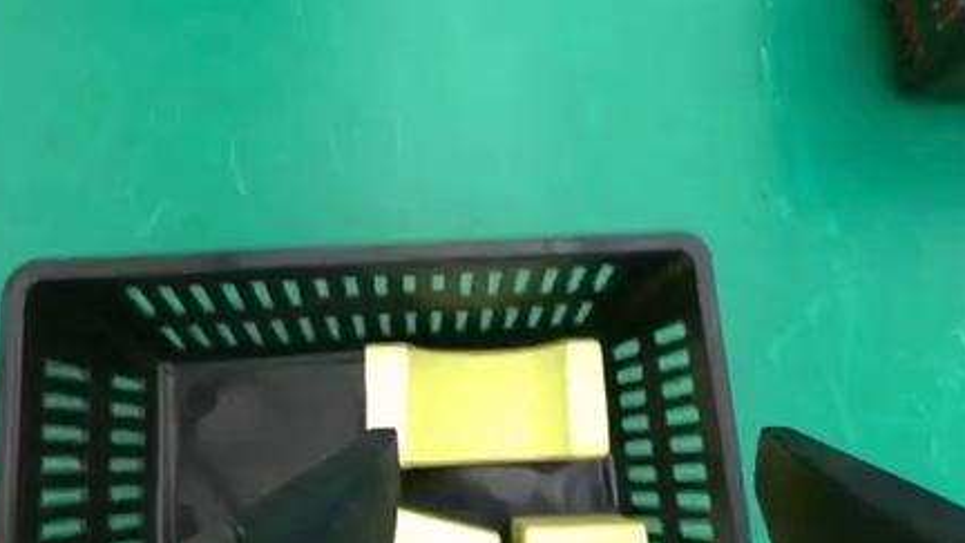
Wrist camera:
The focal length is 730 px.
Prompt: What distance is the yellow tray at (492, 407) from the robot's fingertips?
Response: 7 centimetres

